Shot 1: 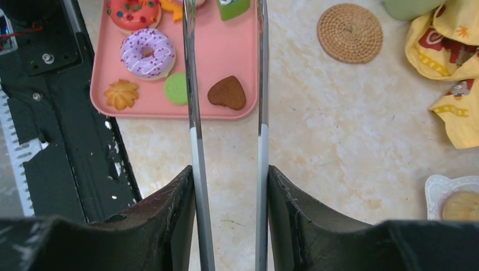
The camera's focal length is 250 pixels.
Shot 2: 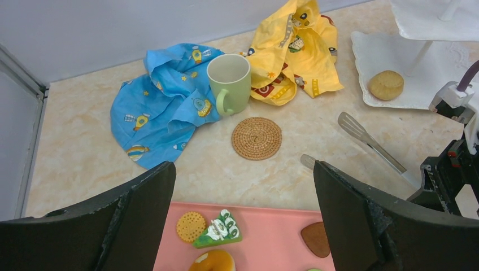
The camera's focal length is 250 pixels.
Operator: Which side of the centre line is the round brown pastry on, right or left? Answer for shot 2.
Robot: right
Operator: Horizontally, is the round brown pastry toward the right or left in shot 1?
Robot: left
